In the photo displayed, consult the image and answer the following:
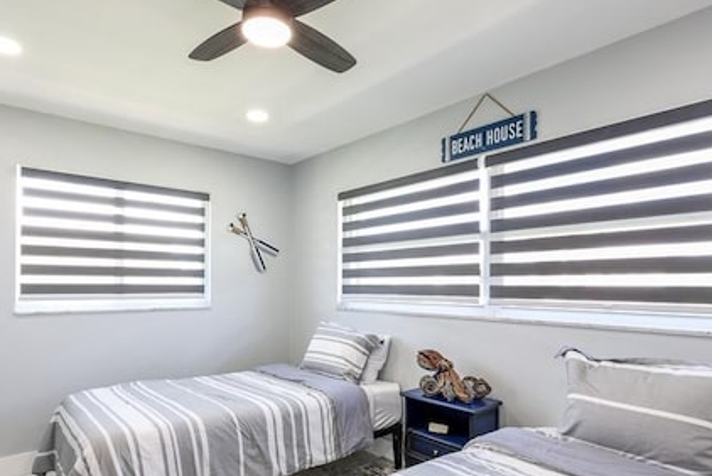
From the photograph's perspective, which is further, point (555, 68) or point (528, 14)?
point (555, 68)

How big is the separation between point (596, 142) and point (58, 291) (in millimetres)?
3699

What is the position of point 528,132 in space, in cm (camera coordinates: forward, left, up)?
(280, -101, 61)

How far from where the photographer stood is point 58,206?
10.7 feet

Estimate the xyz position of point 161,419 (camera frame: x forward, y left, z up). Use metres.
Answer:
(2.23, 1.04, -0.97)

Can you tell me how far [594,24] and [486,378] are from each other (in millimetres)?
1995

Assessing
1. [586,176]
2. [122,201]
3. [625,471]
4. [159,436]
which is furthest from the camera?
[122,201]

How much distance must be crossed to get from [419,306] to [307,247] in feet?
4.76

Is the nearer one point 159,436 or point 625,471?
point 625,471

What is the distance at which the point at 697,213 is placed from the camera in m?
2.19

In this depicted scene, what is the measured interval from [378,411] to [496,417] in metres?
0.82

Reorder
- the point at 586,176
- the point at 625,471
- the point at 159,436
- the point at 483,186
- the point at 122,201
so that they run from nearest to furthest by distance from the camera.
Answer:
the point at 625,471, the point at 159,436, the point at 586,176, the point at 483,186, the point at 122,201

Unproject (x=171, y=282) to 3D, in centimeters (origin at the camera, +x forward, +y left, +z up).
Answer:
(383, 164, -41)

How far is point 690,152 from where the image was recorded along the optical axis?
2245 mm

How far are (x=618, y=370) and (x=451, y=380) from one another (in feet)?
3.20

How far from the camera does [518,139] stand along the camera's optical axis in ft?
9.34

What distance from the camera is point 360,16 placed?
7.39 feet

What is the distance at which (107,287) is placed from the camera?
3.47 meters

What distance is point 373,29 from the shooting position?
2373 mm

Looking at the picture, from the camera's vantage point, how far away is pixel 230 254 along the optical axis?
4154 millimetres

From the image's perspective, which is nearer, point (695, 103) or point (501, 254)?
point (695, 103)

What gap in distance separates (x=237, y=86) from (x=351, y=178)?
136 cm

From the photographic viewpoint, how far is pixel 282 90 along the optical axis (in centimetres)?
300
